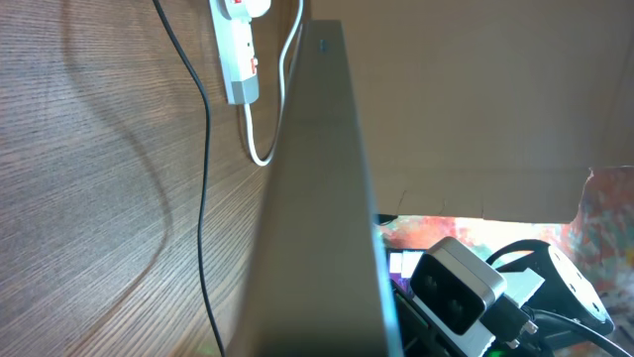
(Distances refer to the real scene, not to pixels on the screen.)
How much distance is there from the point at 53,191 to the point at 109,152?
1.95 inches

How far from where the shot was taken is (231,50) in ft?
1.236

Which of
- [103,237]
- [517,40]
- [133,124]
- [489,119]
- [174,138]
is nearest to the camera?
[103,237]

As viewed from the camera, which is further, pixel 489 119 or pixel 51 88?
pixel 489 119

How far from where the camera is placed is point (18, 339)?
0.631ft

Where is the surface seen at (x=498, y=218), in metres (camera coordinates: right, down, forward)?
(0.466, 0.101, 0.822)

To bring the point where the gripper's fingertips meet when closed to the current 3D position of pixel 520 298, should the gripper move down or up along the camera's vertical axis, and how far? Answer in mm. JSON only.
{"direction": "down", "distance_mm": 38}

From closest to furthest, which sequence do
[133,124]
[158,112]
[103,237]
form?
[103,237]
[133,124]
[158,112]

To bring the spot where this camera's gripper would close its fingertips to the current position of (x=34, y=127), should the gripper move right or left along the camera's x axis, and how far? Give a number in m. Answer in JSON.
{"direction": "left", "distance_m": 0.172}

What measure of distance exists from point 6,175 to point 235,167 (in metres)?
0.264

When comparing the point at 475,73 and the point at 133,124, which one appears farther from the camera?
the point at 475,73

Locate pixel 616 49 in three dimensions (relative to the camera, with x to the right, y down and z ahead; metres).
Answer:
(0.586, -0.255, 0.623)

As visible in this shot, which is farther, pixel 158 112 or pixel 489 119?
pixel 489 119

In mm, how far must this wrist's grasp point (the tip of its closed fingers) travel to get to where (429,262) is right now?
112

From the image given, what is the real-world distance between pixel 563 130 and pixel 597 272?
2122mm

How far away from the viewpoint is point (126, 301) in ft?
0.884

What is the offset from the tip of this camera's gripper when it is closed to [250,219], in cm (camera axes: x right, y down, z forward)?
(-10.3, 2.8, 39.7)

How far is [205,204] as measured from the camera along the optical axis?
1.229ft

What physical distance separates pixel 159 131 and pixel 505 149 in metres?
0.740

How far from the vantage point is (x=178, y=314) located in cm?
33.7

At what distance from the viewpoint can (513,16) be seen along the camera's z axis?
2.121 ft

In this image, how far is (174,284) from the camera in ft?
1.080

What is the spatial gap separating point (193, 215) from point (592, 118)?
2.668 feet

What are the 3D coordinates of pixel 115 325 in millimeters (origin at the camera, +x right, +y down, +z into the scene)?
(-166, 120, 260)

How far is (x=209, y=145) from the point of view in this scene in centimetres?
37.6

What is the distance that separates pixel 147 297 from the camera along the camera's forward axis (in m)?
0.292

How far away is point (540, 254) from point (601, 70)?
2.091 ft
